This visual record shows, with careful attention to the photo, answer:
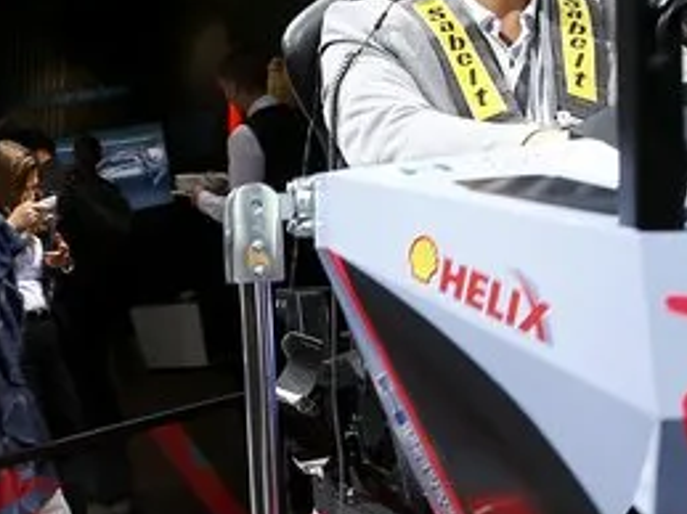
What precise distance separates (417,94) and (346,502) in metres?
0.57

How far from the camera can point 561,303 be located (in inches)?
69.7

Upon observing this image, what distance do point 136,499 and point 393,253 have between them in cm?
159

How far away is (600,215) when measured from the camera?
1.78 m

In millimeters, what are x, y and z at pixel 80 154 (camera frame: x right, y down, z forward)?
(-706, -276, 5483)

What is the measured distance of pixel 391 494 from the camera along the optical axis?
8.81 ft

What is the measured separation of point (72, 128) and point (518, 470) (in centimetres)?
375

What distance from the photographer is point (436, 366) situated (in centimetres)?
204

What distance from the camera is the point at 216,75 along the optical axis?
17.4 ft

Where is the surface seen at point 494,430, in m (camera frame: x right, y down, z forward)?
(0.15, 0.17, 1.93)

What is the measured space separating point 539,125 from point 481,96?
21cm

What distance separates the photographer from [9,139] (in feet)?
18.0

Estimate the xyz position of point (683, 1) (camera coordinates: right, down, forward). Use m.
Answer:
(0.29, -0.22, 1.70)

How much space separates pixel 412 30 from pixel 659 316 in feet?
3.65

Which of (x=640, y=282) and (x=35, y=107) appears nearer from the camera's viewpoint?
(x=640, y=282)

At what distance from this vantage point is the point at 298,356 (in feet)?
9.41

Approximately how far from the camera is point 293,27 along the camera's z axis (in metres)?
3.06

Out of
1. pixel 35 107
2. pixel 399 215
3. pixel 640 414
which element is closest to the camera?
pixel 640 414

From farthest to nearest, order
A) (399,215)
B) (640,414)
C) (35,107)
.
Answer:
1. (35,107)
2. (399,215)
3. (640,414)

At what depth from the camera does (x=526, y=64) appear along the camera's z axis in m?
2.74

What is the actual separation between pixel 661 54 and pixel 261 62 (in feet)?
11.5

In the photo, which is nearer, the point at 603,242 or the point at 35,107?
the point at 603,242

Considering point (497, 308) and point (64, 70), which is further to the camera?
point (64, 70)
